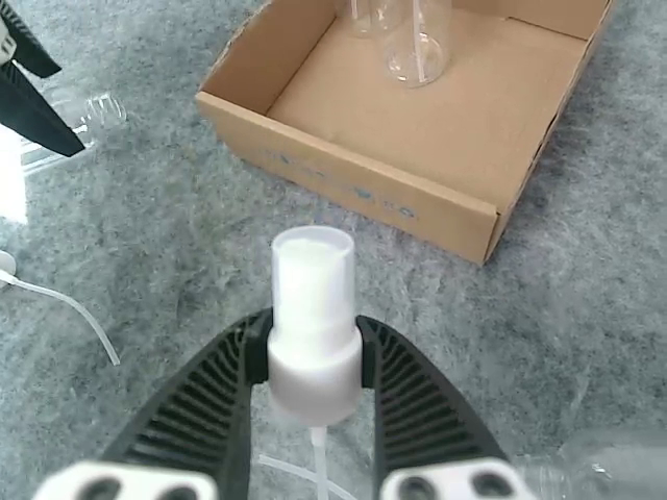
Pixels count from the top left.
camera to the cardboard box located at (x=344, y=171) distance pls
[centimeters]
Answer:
22.2
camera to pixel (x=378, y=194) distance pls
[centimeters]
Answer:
22.4
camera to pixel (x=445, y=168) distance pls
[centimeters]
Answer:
26.6
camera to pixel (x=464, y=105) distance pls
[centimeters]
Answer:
28.1
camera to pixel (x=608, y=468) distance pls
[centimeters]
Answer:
19.3
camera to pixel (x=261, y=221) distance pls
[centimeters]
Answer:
27.3
